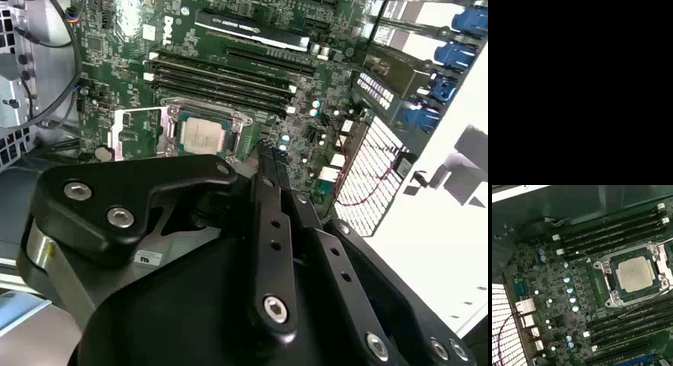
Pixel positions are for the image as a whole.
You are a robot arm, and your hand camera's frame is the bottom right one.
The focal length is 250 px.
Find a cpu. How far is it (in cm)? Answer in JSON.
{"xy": [637, 273], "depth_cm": 35.6}
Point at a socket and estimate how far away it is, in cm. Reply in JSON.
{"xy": [604, 267], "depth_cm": 35.8}
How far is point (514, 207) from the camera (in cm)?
23.9
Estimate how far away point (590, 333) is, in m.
0.354
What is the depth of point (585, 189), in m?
0.245
